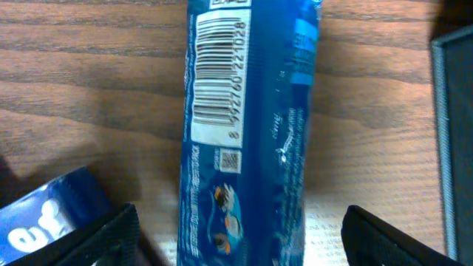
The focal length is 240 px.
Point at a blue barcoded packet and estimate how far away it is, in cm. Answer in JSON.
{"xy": [247, 134], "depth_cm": 6.3}
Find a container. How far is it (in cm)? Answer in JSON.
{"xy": [452, 134], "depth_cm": 10.9}
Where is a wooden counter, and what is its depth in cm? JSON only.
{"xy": [89, 89], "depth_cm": 10.2}
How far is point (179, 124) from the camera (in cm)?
10.5
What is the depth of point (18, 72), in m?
0.100
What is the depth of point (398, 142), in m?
0.111
